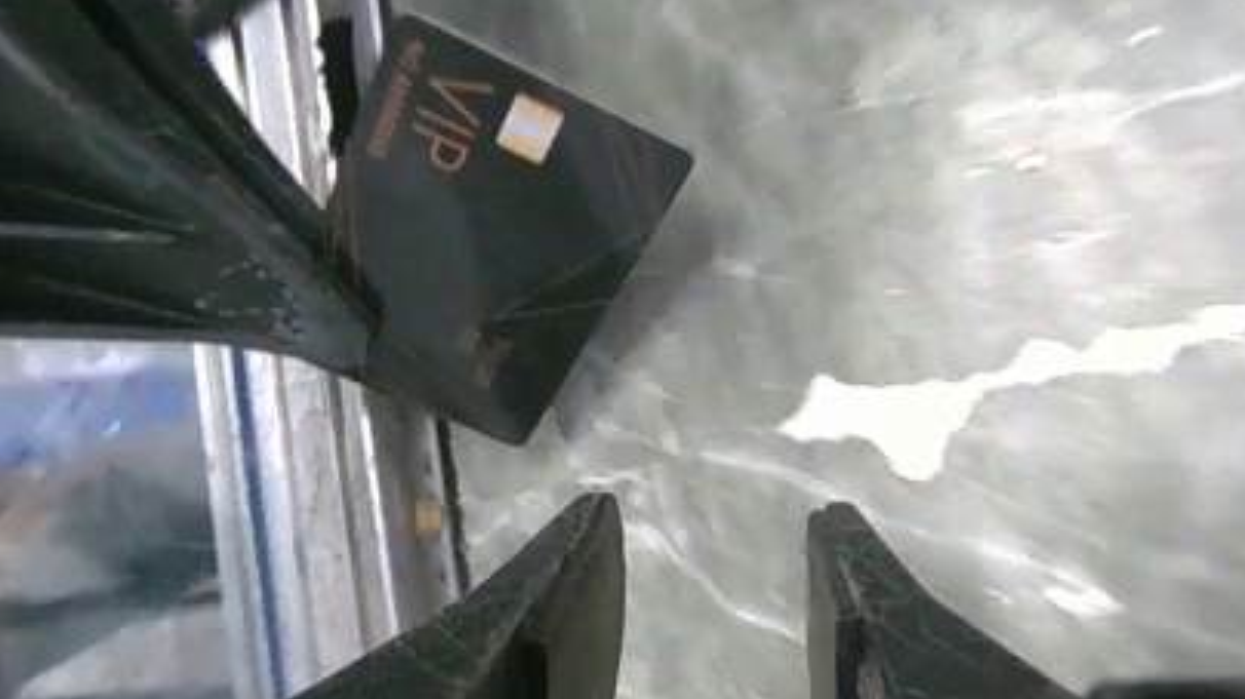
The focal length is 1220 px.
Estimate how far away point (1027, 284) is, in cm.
19.0
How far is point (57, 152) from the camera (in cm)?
19.8
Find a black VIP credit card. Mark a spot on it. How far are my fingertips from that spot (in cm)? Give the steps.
Where the fingertips would meet: at (734, 510), depth ≈ 14.9 cm
Black VIP credit card: at (500, 204), depth ≈ 21.6 cm
Ahead = object depth - fingertip depth = 21.6 - 14.9 = 6.7 cm
Right of the fingertips ≈ -4.3 cm
Down from the fingertips ≈ -4.7 cm
Total distance = √(ahead² + right² + down²) = √(6.7² + (-4.3)² + (-4.7)²) = 9.2 cm
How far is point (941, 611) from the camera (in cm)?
10.3
